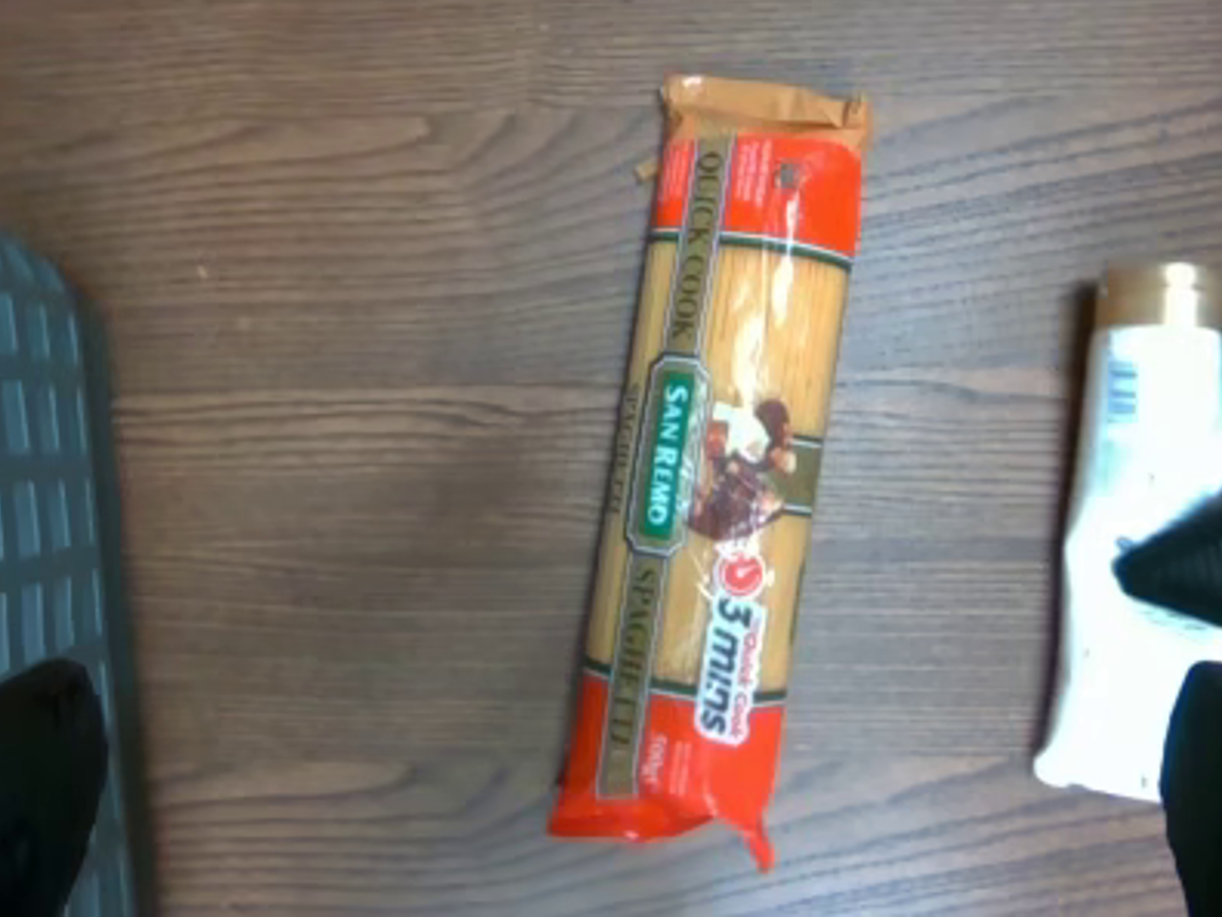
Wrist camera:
Operator: Actual length of the long packet at (x=708, y=526), please. Answer in inches. Just the number.
Robot: 12.3
Operator: Do you know how wide the long packet at (x=708, y=526) is in inches? Just the number.
Robot: 3.3
Operator: What's the camera's distance to the long packet at (x=708, y=526) in inches? Just the number.
Robot: 15.7
